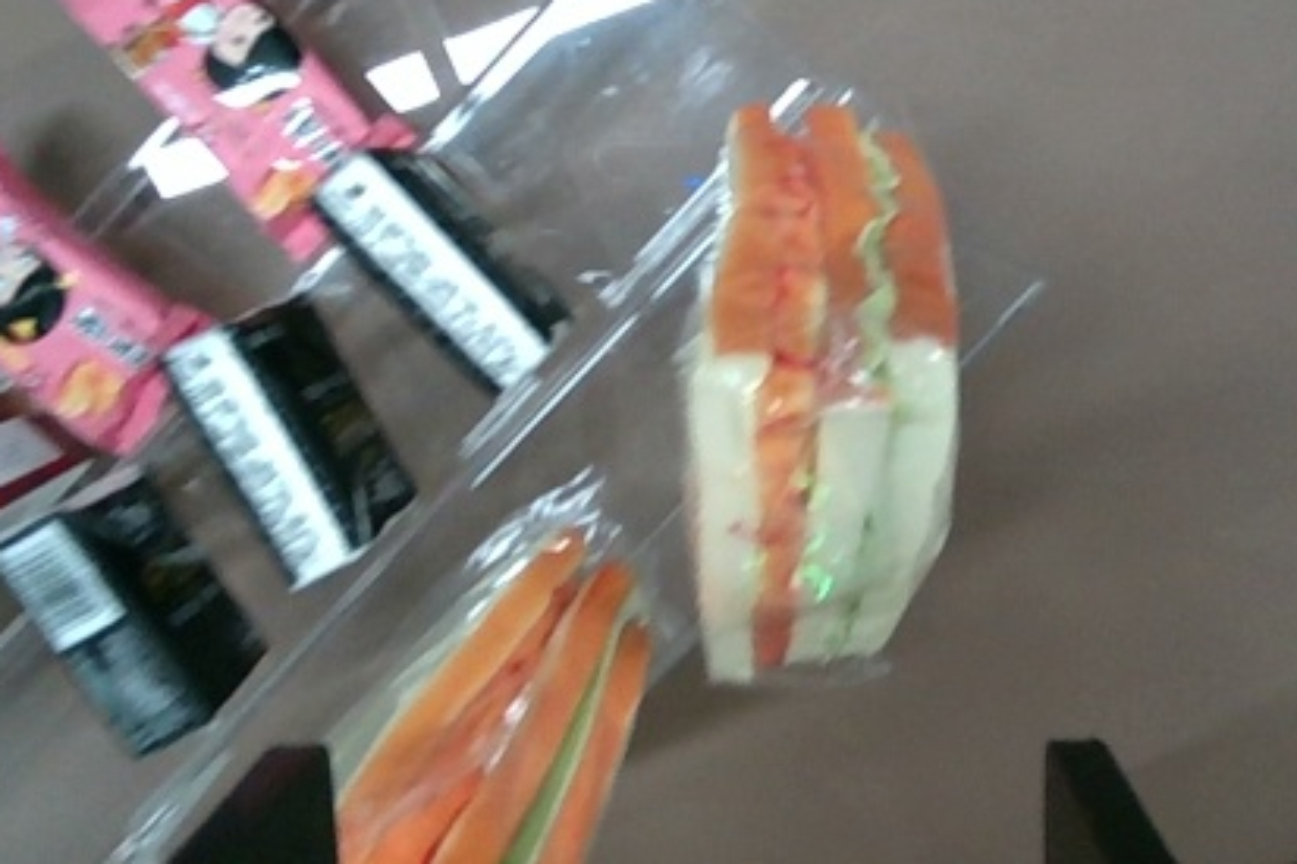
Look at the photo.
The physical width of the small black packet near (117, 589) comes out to 0.047 m.
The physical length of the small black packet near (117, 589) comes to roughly 0.070 m.
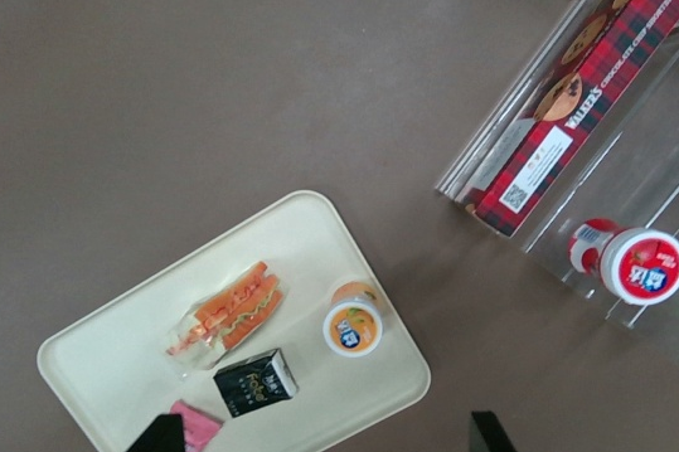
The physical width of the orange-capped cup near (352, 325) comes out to 0.052 m.
